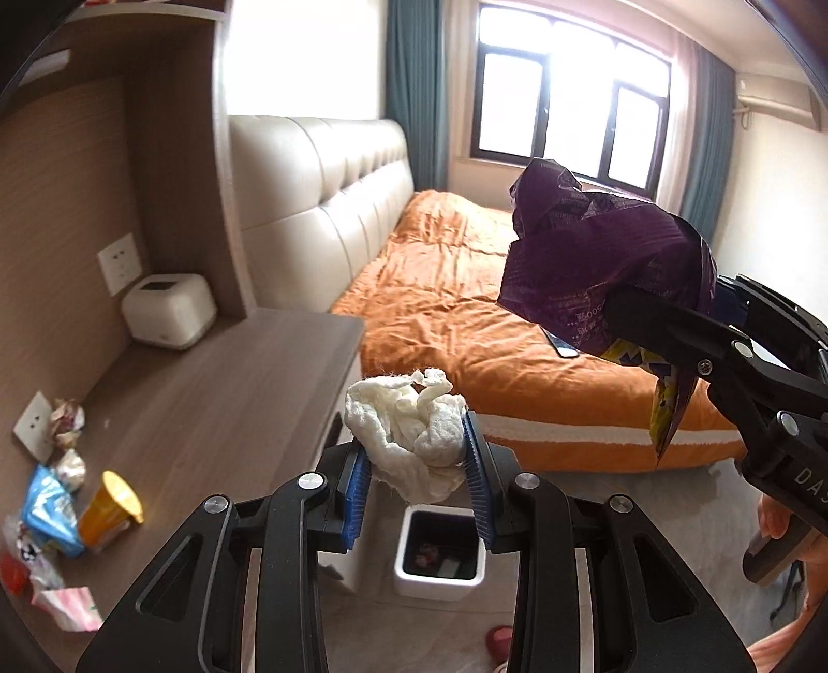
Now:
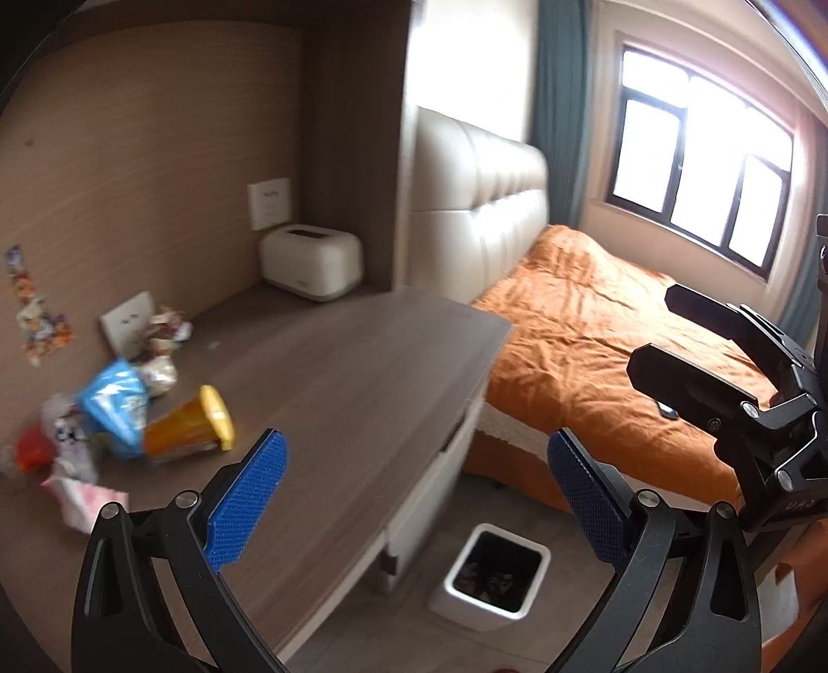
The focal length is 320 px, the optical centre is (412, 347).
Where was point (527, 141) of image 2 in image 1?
[381, 114]
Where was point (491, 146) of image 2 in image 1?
[334, 134]
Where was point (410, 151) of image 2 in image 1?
[230, 177]
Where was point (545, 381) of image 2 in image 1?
[428, 355]
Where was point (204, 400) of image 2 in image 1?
[108, 486]
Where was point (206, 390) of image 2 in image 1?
[107, 475]
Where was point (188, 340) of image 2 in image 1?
[85, 426]
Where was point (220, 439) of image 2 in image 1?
[132, 515]
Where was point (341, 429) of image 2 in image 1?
[222, 476]
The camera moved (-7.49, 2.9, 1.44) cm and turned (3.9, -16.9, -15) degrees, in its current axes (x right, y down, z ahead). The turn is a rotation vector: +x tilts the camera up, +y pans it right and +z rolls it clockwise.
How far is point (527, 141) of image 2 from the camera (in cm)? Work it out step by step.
In image 1: (381, 114)
Lens distortion: too large to triangulate
Depth by eye: about 167.4 cm
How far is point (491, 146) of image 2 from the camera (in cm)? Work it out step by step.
In image 1: (334, 134)
Lens distortion: too large to triangulate
Depth by eye: about 87.3 cm
